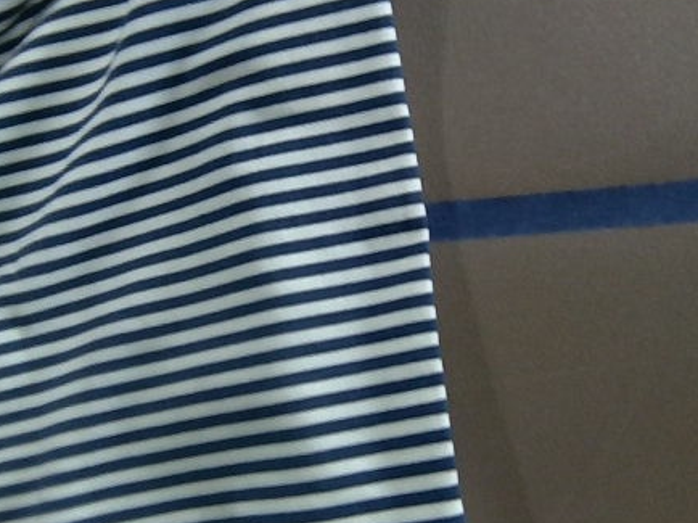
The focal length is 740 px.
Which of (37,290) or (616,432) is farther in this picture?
(37,290)

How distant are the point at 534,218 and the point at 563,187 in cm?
1.0

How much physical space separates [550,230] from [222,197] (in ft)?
0.27

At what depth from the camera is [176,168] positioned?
19.8cm

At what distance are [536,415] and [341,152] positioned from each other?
3.15 inches

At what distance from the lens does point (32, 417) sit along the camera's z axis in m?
0.21

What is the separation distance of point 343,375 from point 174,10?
0.10 meters

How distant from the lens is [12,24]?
21.0 cm

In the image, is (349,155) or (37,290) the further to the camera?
(37,290)

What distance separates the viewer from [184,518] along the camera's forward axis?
0.20 metres

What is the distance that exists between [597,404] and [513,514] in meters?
0.03

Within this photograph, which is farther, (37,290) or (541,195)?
(37,290)

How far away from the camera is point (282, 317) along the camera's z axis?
18.6 cm

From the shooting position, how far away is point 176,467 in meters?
0.20

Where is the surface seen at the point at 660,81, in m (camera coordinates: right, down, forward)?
(0.075, -0.044, 0.175)

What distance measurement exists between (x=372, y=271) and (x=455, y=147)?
1.50 inches

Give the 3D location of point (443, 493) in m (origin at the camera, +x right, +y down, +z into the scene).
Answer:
(0.022, 0.054, 0.176)

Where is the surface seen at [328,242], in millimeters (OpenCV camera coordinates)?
(-5, -5, 185)

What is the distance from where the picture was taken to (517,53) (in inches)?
7.25

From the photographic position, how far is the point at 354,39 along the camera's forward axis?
0.602 feet

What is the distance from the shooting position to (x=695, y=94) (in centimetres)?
17.3
